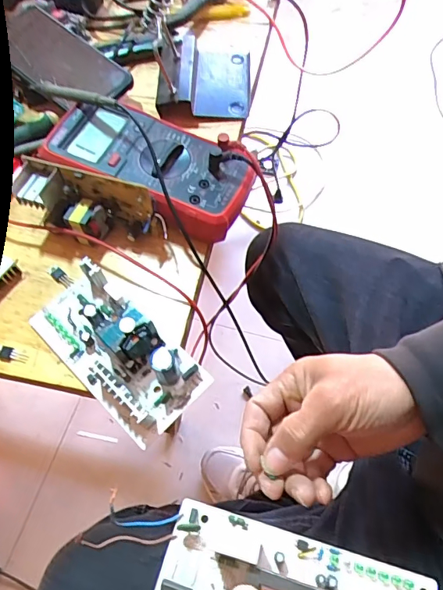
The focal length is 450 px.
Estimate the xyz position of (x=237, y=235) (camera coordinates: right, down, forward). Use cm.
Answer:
(3.9, -14.1, 105.7)

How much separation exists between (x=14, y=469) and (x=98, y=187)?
2.285 feet

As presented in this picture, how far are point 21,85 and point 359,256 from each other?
1.391 ft

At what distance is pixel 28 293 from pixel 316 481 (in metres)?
0.28

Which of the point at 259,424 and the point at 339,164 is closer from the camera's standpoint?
the point at 259,424

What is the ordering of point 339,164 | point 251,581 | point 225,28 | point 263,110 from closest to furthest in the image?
point 251,581 → point 225,28 → point 263,110 → point 339,164

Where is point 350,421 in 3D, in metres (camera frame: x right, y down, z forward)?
(0.083, 0.082, 0.288)

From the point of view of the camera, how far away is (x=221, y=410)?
0.88m

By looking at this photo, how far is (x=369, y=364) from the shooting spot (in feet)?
1.00

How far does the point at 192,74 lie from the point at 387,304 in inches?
12.78

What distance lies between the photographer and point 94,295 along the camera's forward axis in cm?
37.7

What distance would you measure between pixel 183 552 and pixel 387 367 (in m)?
0.18

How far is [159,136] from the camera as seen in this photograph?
0.40 m

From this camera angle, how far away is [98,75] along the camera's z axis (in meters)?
0.47

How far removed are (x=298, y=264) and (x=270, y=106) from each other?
2.173ft

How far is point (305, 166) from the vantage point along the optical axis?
4.181 ft

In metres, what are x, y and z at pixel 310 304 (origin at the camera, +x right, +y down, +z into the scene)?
(0.110, 0.012, 0.551)

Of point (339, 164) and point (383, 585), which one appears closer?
point (383, 585)

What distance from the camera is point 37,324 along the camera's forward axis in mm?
368

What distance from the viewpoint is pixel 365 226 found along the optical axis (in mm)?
1475

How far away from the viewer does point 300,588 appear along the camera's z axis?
0.25 metres

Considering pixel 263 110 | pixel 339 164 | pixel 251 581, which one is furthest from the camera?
pixel 339 164

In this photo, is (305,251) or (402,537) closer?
(402,537)
